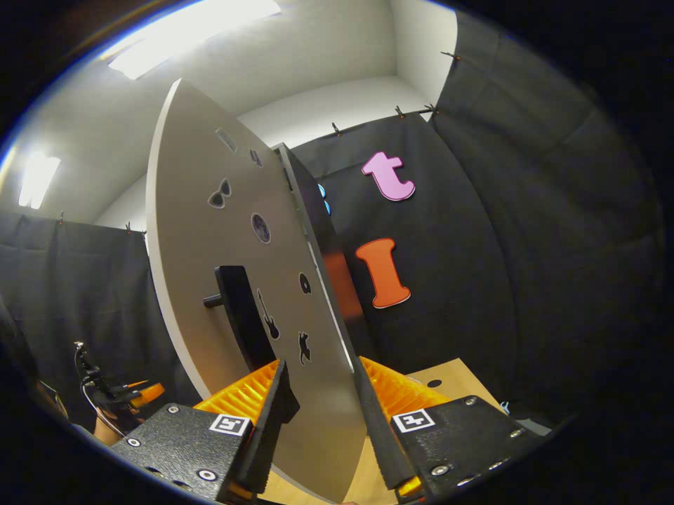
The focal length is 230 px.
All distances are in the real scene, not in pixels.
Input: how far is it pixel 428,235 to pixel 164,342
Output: Roughly 1286 mm.
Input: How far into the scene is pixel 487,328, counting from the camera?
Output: Roughly 753 mm.
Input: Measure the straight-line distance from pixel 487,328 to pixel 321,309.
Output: Roughly 800 mm.
